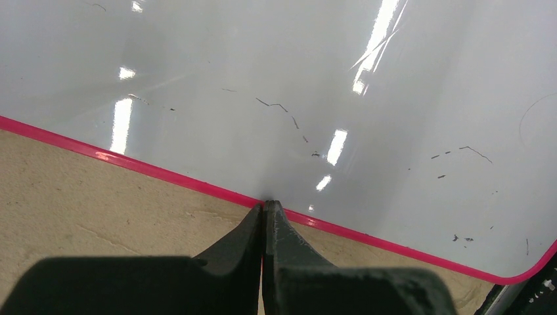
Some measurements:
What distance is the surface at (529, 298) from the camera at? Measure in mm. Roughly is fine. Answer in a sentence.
From where the picture was taken, the surface at (529, 298) is about 206 mm away.

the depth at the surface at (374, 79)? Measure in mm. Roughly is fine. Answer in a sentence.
In camera coordinates, the surface at (374, 79) has a depth of 136 mm.

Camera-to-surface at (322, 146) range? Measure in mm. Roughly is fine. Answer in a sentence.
From the lens, the surface at (322, 146) is about 145 mm away.

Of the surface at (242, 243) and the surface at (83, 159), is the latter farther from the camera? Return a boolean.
True

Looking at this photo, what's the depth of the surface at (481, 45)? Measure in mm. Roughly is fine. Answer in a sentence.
The z-distance from the camera to the surface at (481, 45) is 137 mm.

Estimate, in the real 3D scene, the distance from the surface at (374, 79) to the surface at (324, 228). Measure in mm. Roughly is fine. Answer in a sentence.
The estimated distance from the surface at (324, 228) to the surface at (374, 79) is 86 mm.

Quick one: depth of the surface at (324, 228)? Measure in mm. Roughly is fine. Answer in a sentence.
Looking through the camera, the surface at (324, 228) is about 162 mm away.

